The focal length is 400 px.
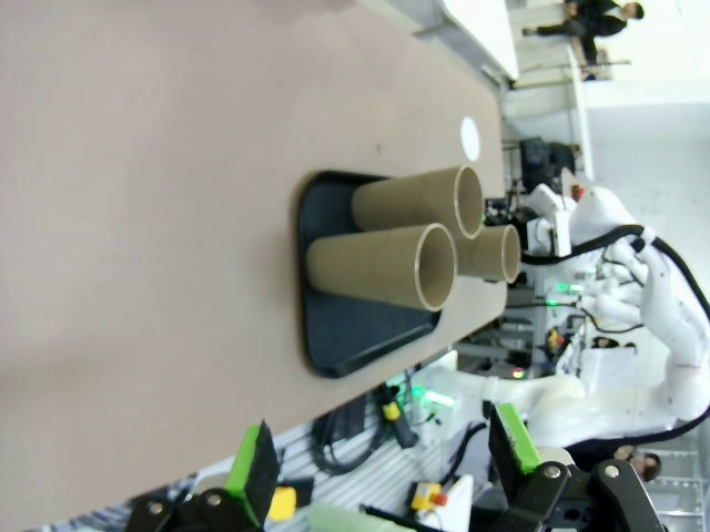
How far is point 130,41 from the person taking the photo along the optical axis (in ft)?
0.94

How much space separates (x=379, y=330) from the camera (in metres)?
0.59

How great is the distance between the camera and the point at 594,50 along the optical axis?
317.0 cm

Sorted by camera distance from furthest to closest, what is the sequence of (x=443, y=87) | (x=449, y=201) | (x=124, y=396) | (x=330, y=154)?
(x=443, y=87), (x=330, y=154), (x=449, y=201), (x=124, y=396)

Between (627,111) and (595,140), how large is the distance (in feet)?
3.29

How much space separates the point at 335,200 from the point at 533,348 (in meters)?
2.46

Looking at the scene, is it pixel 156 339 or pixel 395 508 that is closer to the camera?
pixel 156 339

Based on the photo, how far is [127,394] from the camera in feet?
1.01

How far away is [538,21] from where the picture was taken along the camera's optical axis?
3.17 metres

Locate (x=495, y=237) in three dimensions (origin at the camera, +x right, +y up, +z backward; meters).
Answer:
(0.197, 0.048, -0.558)

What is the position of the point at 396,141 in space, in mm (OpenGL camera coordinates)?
(62, 206, -620)

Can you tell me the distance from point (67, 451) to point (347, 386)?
0.37 metres

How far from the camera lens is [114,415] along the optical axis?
0.968ft

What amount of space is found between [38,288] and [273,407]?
28.6cm

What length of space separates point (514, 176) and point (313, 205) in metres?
3.36

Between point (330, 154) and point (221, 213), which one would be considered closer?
point (221, 213)

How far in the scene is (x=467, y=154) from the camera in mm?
840

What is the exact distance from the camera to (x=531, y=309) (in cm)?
248.4

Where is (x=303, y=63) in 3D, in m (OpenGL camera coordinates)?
(-0.068, 0.259, -0.458)

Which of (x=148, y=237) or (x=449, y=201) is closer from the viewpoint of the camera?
(x=148, y=237)

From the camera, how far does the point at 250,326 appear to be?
0.41 meters

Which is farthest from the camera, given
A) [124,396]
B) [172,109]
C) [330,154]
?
[330,154]

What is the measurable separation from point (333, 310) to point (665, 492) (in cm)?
447.1
